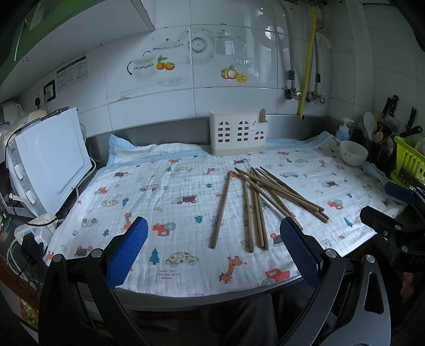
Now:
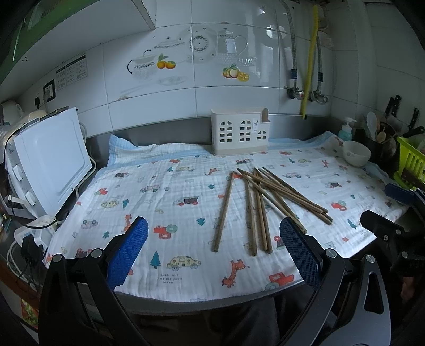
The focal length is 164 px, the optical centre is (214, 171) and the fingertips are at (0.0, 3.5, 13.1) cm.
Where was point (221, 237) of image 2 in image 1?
[218, 234]
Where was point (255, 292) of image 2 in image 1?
[252, 288]
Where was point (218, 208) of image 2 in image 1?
[216, 206]
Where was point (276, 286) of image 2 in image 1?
[272, 282]
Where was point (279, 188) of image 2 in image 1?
[276, 187]
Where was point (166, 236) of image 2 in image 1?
[165, 233]
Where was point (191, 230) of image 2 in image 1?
[190, 228]
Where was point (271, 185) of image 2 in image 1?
[268, 185]
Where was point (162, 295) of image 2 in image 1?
[161, 291]
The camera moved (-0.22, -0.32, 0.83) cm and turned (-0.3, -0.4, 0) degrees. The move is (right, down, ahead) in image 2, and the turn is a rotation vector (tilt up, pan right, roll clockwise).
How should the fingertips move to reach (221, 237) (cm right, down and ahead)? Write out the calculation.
Match in image 1: (218, 234)
Lens distortion: small
With the camera's turn undone = (218, 234) rotated by (0.3, 0.4, 0) degrees = (219, 233)
Disparity in y = 233 - 237 = -4 px, too small to triangulate
Depth by eye ≈ 26.3 cm
Right of the camera ≈ 1.2 cm
Down from the camera ≈ 11.1 cm
From the fingertips = (right, down, depth) - fingertips = (1.2, 11.1, 26.3) - (0.0, 3.5, 13.1) = (1.2, 7.6, 13.2) cm
Between the fingers? no
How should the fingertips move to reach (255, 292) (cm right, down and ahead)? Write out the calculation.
Match in image 1: (252, 288)
Lens distortion: too large to triangulate
Depth by eye ≈ 17.2 cm
Right of the camera ≈ 5.6 cm
Down from the camera ≈ 16.3 cm
From the fingertips = (right, down, depth) - fingertips = (5.6, 16.3, 17.2) - (0.0, 3.5, 13.1) = (5.6, 12.8, 4.1) cm
Between the fingers? no
